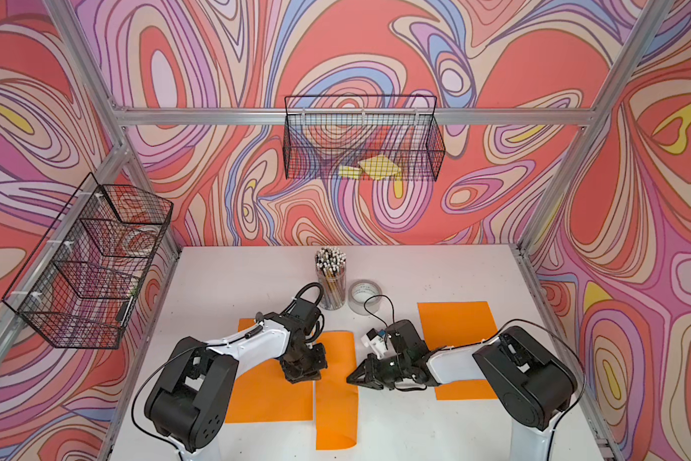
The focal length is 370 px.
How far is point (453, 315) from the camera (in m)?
1.064
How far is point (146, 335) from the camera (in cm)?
107.6
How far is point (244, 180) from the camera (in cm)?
108.1
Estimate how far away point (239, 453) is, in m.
0.828
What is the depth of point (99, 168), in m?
0.875
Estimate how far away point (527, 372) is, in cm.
55.2
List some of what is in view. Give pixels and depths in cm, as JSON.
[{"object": "yellow sticky notes", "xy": [379, 165], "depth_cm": 93.3}]
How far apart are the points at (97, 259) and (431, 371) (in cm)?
76.3
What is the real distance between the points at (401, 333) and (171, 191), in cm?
79.6
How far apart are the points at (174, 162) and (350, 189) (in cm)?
50.6
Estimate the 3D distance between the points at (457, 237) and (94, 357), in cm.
111.4
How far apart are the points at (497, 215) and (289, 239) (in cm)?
68.9
